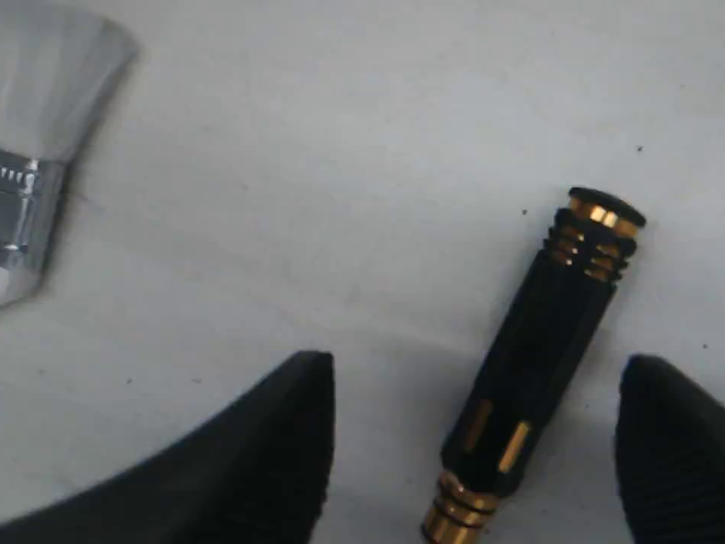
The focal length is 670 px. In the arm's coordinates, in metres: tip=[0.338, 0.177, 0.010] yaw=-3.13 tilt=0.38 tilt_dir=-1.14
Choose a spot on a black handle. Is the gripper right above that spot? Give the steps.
Black handle: at (543, 340)
Where the gripper would land: (489, 380)
Gap right in the image ≈ 0.011 m
Gap up in the image ≈ 0.010 m
Image right, in the arm's axes = (cos(yaw), sin(yaw)) = (cos(-3.13), sin(-3.13)) = (-1.000, -0.012)
Image up, in the arm's axes = (-sin(yaw), cos(yaw)) = (0.012, -1.000)
Move = gap right × image right + gap up × image up = 0.011 × (-1.000, -0.012) + 0.010 × (0.012, -1.000) = (-0.011, -0.010) m
Target = tip + move = (0.338, 0.177) + (-0.011, -0.010) = (0.327, 0.167) m
Length of the move = √((-0.011)² + (-0.010)²) = 0.015 m
Lined up (within 0.02 m)? 0.015 < 0.02, so yes
